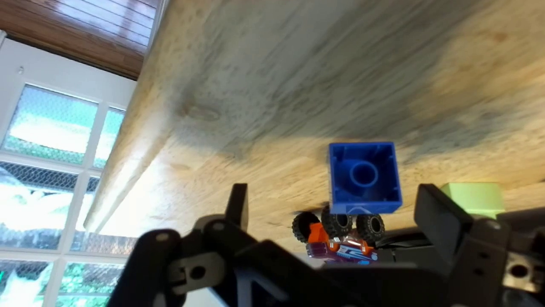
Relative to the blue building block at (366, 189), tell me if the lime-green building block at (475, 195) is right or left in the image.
right
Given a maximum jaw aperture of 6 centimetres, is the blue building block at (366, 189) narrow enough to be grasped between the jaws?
Yes.
